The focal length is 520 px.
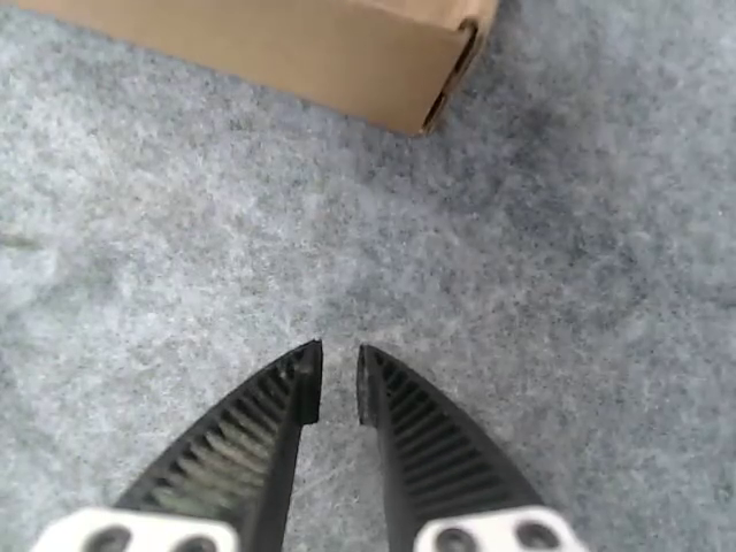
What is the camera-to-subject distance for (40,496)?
5.57 inches

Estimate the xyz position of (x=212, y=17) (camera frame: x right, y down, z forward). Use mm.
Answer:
(-41, -65, 130)

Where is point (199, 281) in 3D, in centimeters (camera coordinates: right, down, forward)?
(-5.3, 0.1, 15.4)

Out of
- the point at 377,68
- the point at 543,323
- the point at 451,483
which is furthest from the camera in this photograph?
the point at 543,323

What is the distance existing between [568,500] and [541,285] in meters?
0.065

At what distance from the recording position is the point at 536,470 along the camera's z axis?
0.155 meters

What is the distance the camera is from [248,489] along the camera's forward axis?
0.084m

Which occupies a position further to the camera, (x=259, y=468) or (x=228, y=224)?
(x=228, y=224)

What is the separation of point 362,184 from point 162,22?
0.227 feet

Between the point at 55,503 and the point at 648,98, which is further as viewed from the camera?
the point at 648,98

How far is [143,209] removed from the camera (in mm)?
154

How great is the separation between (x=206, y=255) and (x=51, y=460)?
7.0cm

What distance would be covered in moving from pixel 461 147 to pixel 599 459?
0.345ft

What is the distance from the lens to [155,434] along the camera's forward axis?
14.7 cm

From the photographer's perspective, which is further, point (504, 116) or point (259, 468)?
point (504, 116)

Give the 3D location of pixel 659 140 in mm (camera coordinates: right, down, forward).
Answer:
(93, -45, 173)

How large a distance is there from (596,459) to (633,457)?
0.039 ft

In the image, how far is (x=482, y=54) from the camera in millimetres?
170

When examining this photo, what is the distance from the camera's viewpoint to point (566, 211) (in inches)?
6.56

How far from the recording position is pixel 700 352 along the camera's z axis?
0.540 feet

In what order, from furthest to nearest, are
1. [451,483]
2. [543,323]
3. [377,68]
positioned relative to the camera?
1. [543,323]
2. [377,68]
3. [451,483]

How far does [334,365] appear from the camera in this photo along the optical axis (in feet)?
0.510

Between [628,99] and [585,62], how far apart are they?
1.9 centimetres
